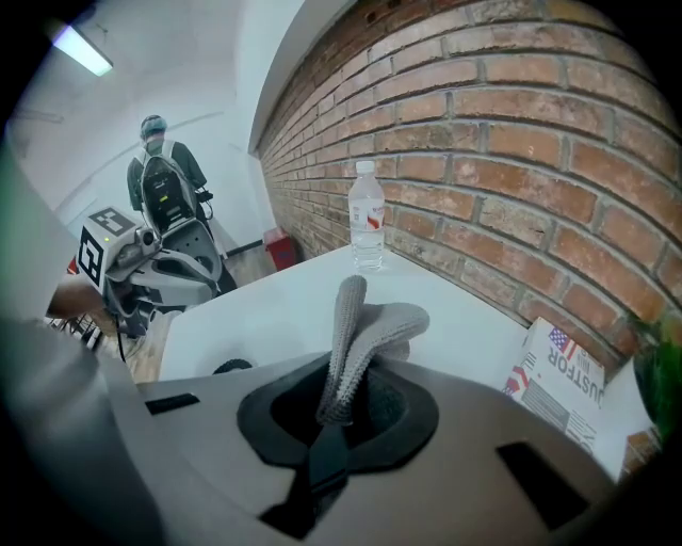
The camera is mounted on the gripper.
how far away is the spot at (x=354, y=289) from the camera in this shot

0.13 m.

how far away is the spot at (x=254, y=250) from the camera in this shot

2.45 m.

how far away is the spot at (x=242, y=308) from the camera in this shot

0.31 m.

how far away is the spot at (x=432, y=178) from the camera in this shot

0.26 m.

